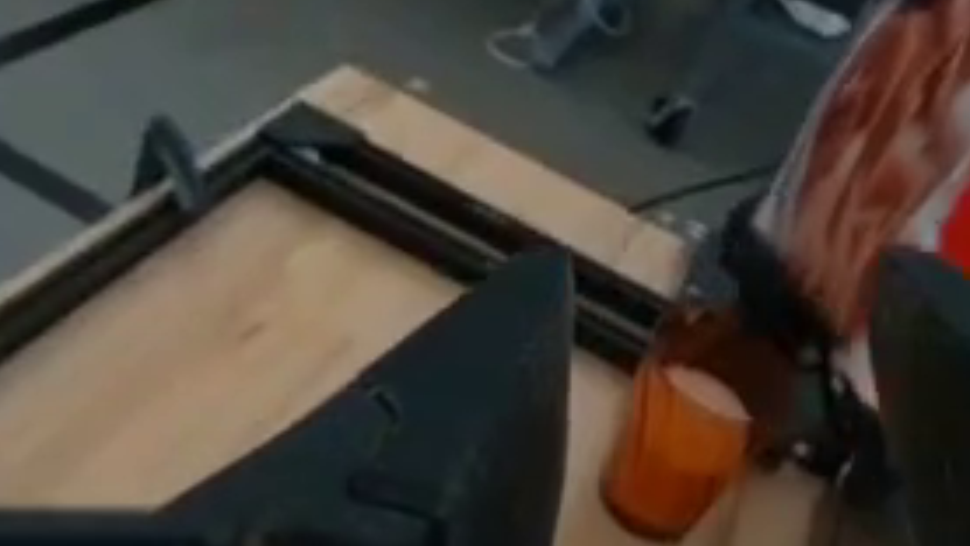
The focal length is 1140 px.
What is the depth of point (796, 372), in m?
0.738
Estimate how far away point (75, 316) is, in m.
0.636
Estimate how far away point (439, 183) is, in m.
0.858
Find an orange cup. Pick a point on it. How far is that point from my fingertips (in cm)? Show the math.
Where the fingertips would meet: at (740, 307), depth ~ 11.0 cm
Orange cup: at (684, 432), depth ~ 62.9 cm
Ahead = object depth - fingertip depth = 62.9 - 11.0 = 51.9 cm
Right of the fingertips ~ 1.7 cm
Down from the fingertips ~ 16.0 cm
Straight-line distance = sqrt(ahead**2 + right**2 + down**2) = sqrt(51.9**2 + 1.7**2 + 16.0**2) = 54.3 cm
